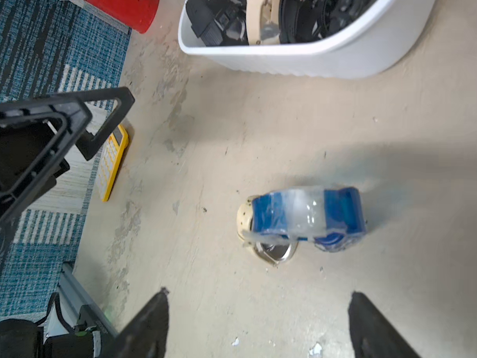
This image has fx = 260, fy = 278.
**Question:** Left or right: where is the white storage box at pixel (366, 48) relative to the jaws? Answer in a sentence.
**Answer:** In this image, the white storage box at pixel (366, 48) sits on the gripper's right.

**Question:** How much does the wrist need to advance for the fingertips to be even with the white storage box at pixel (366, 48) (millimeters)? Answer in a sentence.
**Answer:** The approach-axis offset between the TCP and the white storage box at pixel (366, 48) is 102mm.

